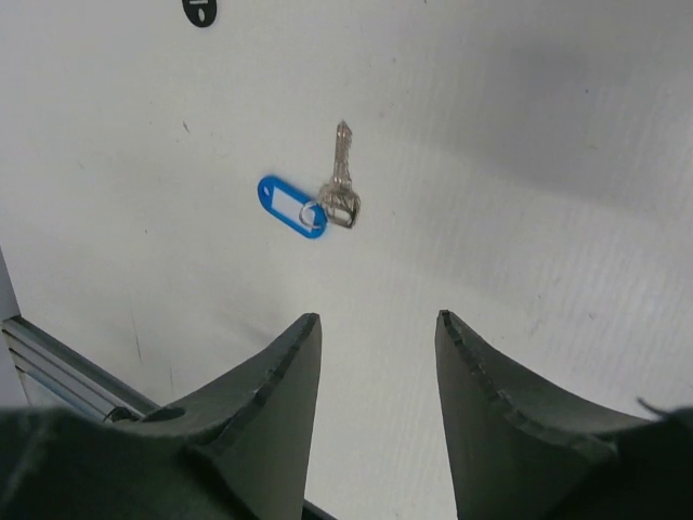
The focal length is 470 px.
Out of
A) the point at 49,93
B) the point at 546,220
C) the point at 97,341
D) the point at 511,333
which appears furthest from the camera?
the point at 97,341

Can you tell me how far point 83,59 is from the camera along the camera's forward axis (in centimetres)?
32.0

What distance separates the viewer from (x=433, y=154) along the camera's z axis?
20.8 centimetres

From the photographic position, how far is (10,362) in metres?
0.626

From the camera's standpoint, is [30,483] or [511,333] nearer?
[30,483]

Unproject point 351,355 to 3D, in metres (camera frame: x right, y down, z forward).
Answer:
(0.004, 0.058, 0.283)

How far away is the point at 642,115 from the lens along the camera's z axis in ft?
0.522

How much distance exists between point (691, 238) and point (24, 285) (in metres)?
0.581

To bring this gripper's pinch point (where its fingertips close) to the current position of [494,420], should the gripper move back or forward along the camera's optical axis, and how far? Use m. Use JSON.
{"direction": "back", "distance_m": 0.079}

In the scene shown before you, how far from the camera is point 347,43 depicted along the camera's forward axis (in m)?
0.212

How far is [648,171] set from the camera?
0.164 meters

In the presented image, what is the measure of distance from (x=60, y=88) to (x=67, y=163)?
57 millimetres

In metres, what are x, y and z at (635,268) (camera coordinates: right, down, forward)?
(0.116, 0.003, 0.178)

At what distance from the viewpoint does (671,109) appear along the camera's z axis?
0.154m

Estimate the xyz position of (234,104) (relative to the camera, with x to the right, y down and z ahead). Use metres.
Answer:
(-0.061, -0.085, 0.262)

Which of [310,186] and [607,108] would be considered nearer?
[607,108]

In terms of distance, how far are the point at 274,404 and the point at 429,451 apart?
224 mm

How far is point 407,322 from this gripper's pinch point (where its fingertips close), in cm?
10.6

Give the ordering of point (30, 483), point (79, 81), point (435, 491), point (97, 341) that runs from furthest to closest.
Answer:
1. point (97, 341)
2. point (79, 81)
3. point (435, 491)
4. point (30, 483)

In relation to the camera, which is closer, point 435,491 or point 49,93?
point 435,491

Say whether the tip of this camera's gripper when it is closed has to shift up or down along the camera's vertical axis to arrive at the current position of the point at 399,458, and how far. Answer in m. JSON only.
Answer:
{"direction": "down", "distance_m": 0.107}

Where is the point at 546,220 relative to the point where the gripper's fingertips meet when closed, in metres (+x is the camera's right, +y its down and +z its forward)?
(0.074, -0.036, 0.042)

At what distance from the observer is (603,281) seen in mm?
187

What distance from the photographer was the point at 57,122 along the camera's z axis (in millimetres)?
366

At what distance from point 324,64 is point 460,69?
0.068 metres

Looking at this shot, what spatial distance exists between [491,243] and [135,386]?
0.384 meters

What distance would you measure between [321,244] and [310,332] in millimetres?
142
